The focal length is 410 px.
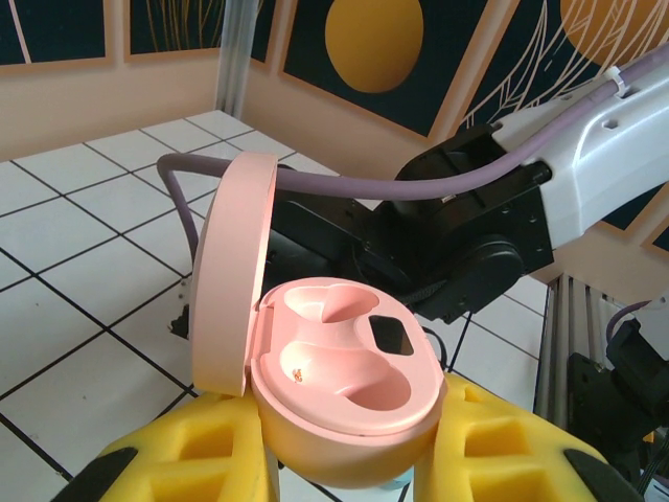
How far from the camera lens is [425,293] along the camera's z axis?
202mm

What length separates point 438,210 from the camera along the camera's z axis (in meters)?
0.202

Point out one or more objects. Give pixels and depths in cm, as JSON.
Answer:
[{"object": "pink charging case", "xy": [345, 366], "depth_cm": 8.7}]

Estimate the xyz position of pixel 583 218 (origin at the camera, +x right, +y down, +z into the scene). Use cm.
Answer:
(12.5, -1.8, 20.4)

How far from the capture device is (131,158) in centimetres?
60.9

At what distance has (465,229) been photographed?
190 mm

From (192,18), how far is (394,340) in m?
0.772

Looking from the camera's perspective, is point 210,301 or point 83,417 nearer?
point 210,301

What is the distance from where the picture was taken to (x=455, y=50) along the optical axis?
650 millimetres

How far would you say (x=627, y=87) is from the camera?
19.5cm

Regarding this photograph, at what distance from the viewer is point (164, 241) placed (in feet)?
1.628

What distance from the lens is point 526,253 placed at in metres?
0.207

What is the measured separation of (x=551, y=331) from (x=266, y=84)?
2.213ft

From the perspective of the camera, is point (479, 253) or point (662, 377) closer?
point (479, 253)

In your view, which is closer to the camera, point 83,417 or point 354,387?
point 354,387

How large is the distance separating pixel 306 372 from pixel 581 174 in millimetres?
169

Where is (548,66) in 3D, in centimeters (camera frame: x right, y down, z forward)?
(31.8, -27.5, 60.4)

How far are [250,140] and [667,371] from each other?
2.244 ft
